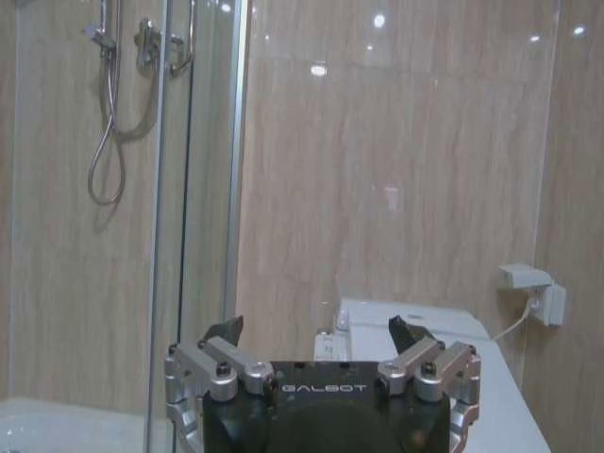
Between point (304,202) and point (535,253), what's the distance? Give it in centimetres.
I get 79.4 centimetres.
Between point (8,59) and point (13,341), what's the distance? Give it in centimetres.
I get 73.4 centimetres.
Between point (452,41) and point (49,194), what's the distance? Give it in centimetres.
I get 146.0 centimetres.
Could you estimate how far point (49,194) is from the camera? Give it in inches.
About 42.1 inches from the camera.
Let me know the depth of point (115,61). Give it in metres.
Roughly 1.033 metres.
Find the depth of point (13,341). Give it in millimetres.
Maybe 1079 millimetres.
